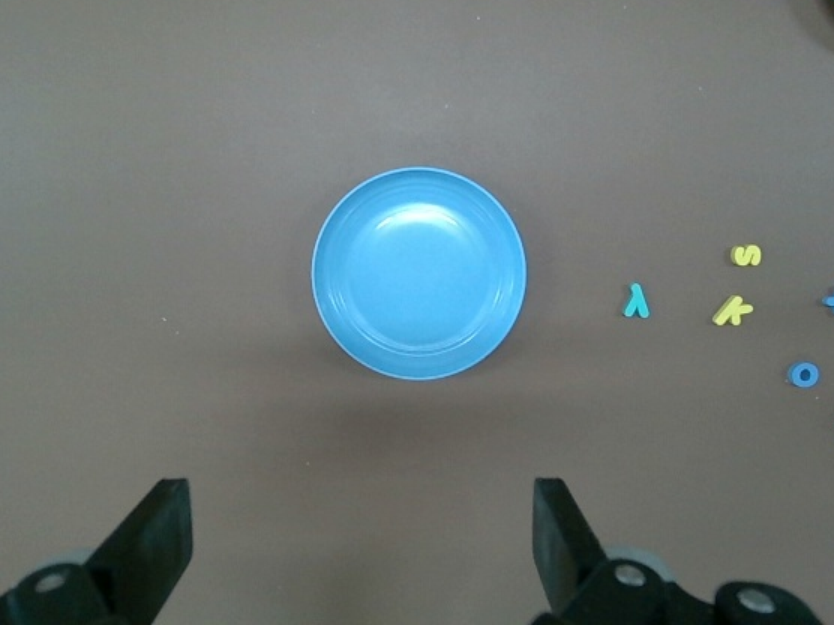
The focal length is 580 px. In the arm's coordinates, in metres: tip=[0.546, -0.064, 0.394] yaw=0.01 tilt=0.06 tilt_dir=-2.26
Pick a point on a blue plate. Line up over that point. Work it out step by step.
Blue plate: at (417, 275)
Spot straight below the gripper: (405, 282)
Gap right in the picture ≈ 0.012 m
Gap up in the picture ≈ 0.007 m
Picture right, in the arm's axes = (cos(yaw), sin(yaw)) = (cos(0.01), sin(0.01)) = (1.000, 0.010)
Picture up, in the arm's axes = (-sin(yaw), cos(yaw)) = (-0.010, 1.000)
Move = gap right · picture right + gap up · picture up = 0.012 · (1.000, 0.010) + 0.007 · (-0.010, 1.000) = (0.012, 0.007) m
Goal = tip + move = (0.546, -0.064) + (0.012, 0.007) = (0.558, -0.057) m
Length of the move = √(0.012² + 0.007²) = 0.014 m
Lined up before the move (within 0.02 m)? 0.014 < 0.02, so yes
